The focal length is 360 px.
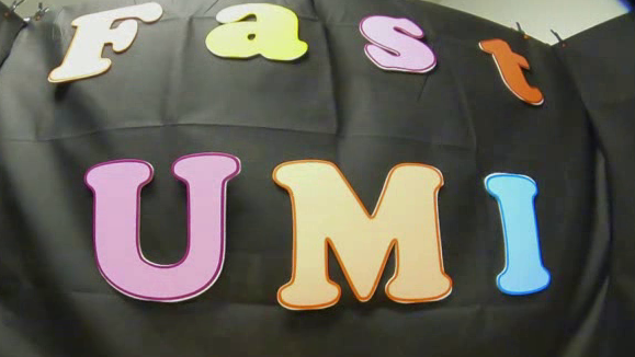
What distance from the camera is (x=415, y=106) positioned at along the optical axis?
0.798 metres

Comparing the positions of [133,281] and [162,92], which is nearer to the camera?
[133,281]

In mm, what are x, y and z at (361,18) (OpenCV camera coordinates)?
(162, -536, 930)

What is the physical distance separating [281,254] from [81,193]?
1.402 ft

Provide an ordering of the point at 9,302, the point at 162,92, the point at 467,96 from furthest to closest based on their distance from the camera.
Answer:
the point at 467,96 > the point at 162,92 > the point at 9,302

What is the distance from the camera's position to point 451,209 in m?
0.705

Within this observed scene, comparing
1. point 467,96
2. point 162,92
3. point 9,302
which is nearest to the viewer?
point 9,302

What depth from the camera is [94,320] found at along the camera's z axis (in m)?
0.521

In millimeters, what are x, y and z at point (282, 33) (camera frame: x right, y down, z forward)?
(-60, -437, 855)

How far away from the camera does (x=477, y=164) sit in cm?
75.7

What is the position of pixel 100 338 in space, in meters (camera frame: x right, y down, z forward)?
(-0.415, 0.346, 0.515)

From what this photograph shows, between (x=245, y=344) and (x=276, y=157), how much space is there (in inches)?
16.21

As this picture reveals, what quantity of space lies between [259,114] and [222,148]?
121mm

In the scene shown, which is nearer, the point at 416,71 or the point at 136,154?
the point at 136,154

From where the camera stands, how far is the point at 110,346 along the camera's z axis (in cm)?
51.7

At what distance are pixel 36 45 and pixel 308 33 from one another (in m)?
0.809

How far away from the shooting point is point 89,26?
82.4 centimetres

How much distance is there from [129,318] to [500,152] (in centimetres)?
92.8

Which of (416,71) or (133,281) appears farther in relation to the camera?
(416,71)

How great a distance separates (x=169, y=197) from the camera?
61.7cm

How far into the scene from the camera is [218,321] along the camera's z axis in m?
0.571

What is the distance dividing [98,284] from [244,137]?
0.441 meters

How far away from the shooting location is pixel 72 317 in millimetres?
509
